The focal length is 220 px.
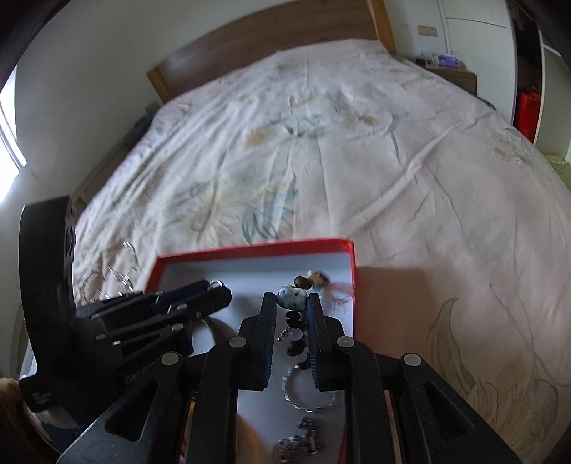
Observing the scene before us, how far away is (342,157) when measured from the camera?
0.254 meters

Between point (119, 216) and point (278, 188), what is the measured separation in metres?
0.370

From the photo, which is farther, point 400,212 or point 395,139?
point 395,139

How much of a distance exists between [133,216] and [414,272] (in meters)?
0.471

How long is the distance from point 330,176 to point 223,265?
149 mm

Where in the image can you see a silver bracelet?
(306, 394)

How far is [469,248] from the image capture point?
13.7cm

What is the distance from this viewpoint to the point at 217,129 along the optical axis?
505mm

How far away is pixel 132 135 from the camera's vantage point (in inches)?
53.98

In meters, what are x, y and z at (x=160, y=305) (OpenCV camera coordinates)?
(-0.103, 0.049, 0.147)

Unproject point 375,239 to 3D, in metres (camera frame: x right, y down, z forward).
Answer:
(0.071, -0.003, 0.176)

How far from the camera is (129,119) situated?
1.373m

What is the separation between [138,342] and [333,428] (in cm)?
13.2

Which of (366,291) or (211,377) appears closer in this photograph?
(211,377)

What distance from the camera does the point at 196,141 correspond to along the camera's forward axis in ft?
1.633

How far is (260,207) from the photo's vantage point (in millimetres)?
247

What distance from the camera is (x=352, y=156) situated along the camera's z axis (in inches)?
9.77

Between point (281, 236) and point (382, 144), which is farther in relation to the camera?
point (382, 144)
